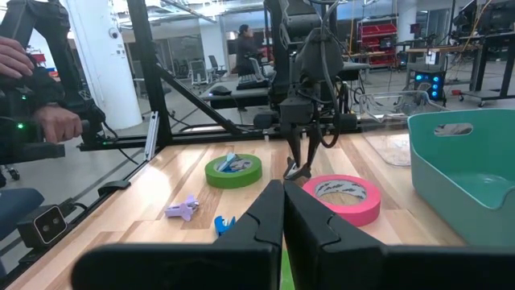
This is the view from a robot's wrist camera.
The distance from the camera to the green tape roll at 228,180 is 50 centimeters.
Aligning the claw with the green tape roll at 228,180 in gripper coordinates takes 7 centimeters left and 18 centimeters down.
